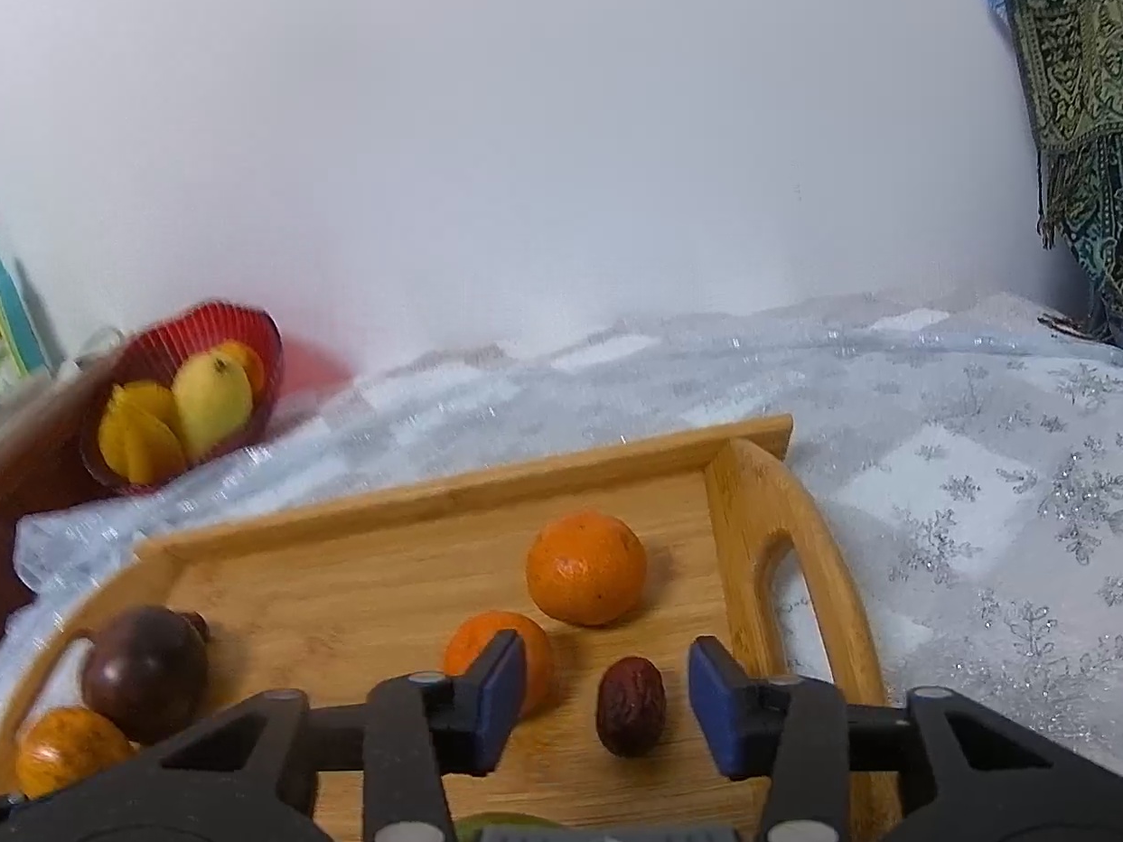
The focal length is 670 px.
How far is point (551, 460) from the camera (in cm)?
31.2
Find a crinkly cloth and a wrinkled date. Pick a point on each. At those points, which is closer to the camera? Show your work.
Crinkly cloth: pixel (1056, 546), depth: about 22.7 cm
Wrinkled date: pixel (629, 692), depth: about 18.9 cm
Compare the depths: 18.9 < 22.7
Closer to the camera: wrinkled date
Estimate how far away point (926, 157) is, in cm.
50.0
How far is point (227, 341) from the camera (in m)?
0.577
